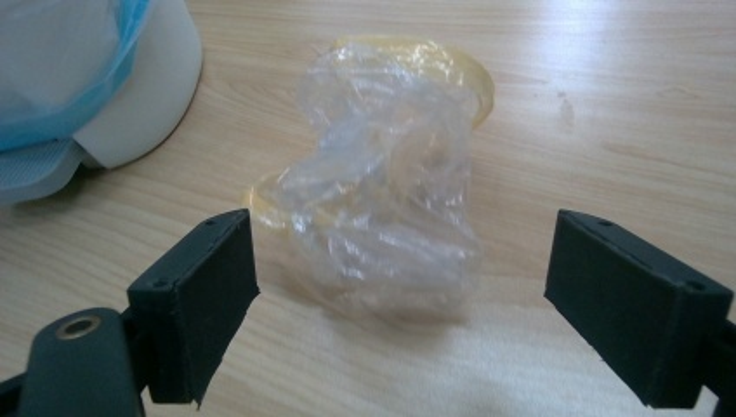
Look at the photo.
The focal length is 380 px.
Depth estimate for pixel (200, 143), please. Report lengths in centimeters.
The depth is 25.4 centimeters.

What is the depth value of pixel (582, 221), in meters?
0.077 meters from the camera.

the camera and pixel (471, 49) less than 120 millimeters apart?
No.

